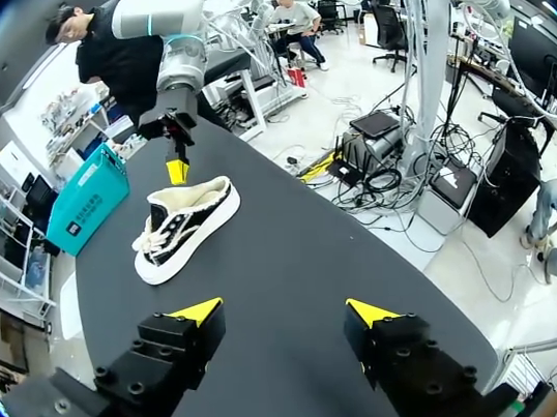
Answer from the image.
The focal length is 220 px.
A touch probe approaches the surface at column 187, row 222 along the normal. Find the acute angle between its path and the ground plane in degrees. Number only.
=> 3
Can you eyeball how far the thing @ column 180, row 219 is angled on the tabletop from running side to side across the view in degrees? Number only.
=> 47
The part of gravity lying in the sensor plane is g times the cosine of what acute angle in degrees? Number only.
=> 54
